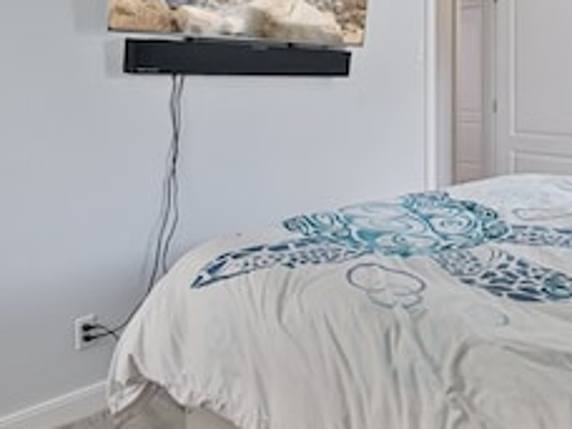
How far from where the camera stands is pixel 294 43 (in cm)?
298

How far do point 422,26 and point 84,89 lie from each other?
212 centimetres

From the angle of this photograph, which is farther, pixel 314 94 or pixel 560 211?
pixel 314 94

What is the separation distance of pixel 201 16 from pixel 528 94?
101 inches

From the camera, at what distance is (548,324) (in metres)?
1.31

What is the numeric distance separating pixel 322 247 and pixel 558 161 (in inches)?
118

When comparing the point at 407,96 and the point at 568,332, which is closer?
the point at 568,332

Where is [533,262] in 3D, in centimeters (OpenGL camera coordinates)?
(61, -11, -166)

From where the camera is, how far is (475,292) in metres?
1.47

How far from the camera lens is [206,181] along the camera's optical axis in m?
2.85

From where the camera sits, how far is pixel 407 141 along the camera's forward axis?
3795 mm

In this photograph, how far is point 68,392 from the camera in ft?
8.48

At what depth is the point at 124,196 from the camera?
8.55 ft

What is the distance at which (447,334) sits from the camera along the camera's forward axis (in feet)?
4.20

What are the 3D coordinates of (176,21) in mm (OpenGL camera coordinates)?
(-423, 764, -2549)

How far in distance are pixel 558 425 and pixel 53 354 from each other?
1918mm

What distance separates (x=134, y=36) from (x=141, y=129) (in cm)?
36

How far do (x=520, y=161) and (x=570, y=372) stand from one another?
3497mm

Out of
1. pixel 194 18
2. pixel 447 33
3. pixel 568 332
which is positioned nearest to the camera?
pixel 568 332

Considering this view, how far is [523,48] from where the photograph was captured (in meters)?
4.26

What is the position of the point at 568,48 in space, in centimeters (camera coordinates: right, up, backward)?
(179, 106, -406)

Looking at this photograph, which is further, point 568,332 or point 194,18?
point 194,18

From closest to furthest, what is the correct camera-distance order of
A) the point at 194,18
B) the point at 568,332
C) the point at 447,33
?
the point at 568,332 < the point at 194,18 < the point at 447,33
